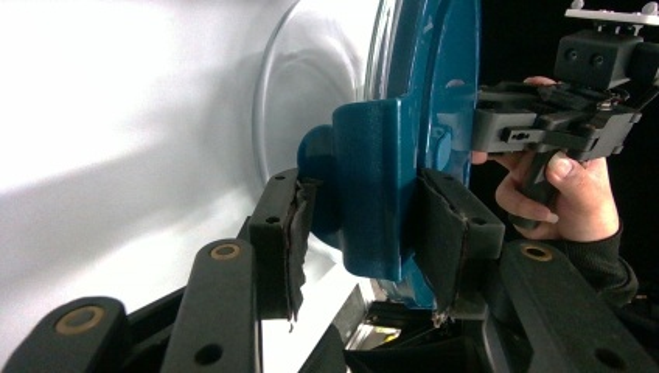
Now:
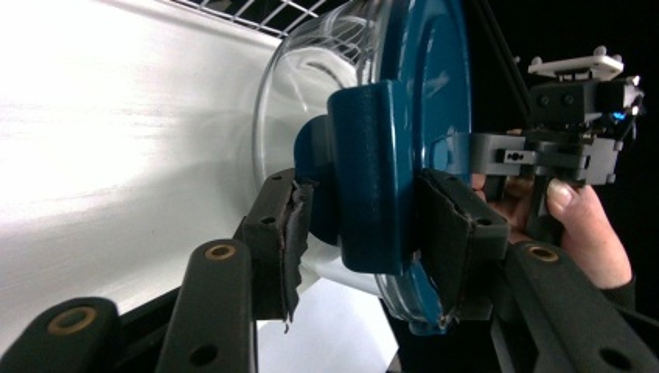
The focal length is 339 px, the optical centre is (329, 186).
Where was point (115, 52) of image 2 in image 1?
out of view
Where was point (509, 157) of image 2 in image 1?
moved
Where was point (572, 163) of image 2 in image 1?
moved
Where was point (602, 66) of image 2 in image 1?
moved
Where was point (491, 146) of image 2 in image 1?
moved
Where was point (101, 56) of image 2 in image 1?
out of view
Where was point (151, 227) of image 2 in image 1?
out of view
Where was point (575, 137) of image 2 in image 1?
moved
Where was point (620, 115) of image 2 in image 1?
moved
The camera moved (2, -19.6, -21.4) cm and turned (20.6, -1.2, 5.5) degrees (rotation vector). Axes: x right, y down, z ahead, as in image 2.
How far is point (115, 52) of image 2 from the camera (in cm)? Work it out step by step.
In image 1: out of view, so can't triangulate
Estimated depth ≈ 34.4 cm
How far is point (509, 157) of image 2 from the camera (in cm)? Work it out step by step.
In image 1: it moved, so can't triangulate
Estimated depth ≈ 20.0 cm
